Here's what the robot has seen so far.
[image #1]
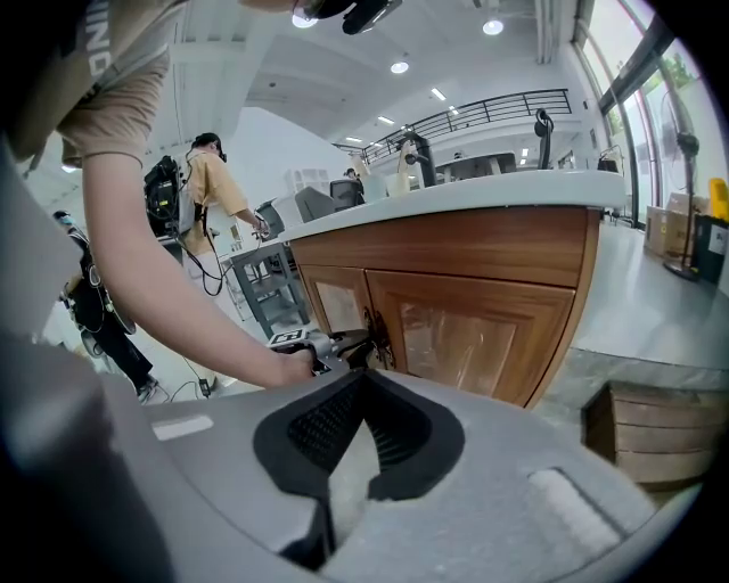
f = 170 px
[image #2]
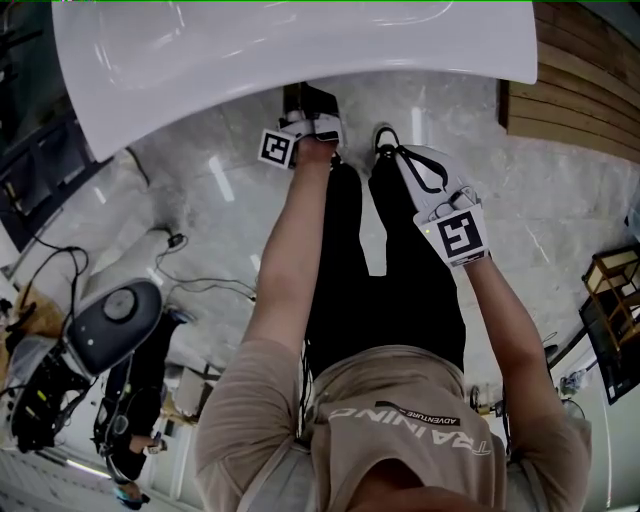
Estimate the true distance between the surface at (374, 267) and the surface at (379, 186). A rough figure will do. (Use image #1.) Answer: Around 39 cm.
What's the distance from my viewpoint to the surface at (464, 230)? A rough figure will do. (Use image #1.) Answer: Around 15 cm.
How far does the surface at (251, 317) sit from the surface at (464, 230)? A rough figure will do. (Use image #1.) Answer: Around 213 cm.
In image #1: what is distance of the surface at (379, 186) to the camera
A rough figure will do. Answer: Around 51 cm.
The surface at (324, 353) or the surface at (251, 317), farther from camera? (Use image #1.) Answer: The surface at (251, 317).
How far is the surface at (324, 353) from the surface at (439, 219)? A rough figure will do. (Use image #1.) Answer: Around 24 cm.
